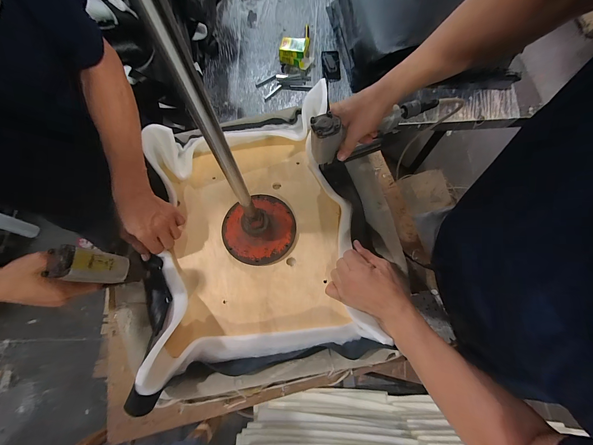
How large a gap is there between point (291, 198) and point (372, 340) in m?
0.30

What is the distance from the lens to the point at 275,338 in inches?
17.47

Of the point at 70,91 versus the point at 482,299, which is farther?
the point at 70,91

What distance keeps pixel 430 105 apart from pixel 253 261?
0.44 meters

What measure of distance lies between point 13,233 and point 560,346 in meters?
2.35

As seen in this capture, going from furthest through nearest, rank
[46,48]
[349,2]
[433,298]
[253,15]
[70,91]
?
[253,15], [349,2], [433,298], [70,91], [46,48]

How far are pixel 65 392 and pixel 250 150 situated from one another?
1.73m

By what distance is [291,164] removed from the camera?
0.57m

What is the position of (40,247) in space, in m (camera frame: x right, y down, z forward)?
(-1.743, 0.167, 1.720)

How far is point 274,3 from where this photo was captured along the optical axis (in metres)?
1.26

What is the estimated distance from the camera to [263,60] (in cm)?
116.9

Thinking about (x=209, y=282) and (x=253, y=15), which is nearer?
(x=209, y=282)

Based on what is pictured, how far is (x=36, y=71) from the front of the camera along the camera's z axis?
14.43 inches

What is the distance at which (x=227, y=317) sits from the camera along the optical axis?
46.5 cm

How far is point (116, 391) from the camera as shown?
46.3 centimetres

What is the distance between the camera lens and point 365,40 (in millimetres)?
961

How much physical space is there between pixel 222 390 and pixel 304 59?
123.6 centimetres

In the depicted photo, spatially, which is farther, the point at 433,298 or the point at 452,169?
the point at 452,169

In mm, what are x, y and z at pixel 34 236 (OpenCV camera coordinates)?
(-1684, 91, 1625)

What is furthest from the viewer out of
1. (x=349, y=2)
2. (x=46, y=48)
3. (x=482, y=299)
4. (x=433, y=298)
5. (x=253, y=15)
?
(x=253, y=15)

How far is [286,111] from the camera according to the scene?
23.39 inches

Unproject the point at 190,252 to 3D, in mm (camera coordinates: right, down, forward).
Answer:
(-208, 58, 498)

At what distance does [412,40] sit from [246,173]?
816 millimetres
